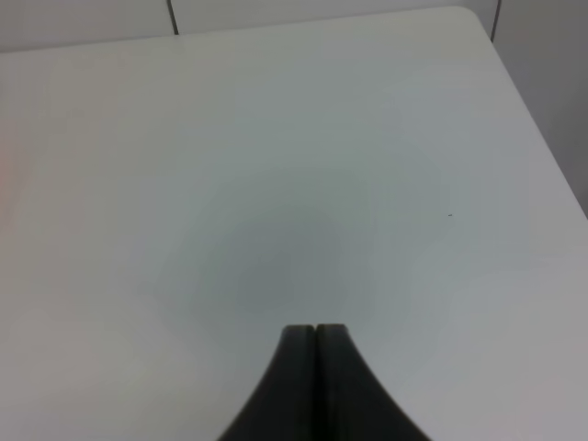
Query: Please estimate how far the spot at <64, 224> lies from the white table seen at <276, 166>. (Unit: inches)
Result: They're about 7.7 inches apart.
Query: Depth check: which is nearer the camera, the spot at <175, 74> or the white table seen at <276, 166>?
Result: The white table seen at <276, 166>.
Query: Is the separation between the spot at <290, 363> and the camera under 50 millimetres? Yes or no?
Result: no
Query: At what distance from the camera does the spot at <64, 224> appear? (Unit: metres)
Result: I'd estimate 0.490 metres.
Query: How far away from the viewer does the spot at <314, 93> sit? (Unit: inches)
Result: It's roughly 23.3 inches from the lens.
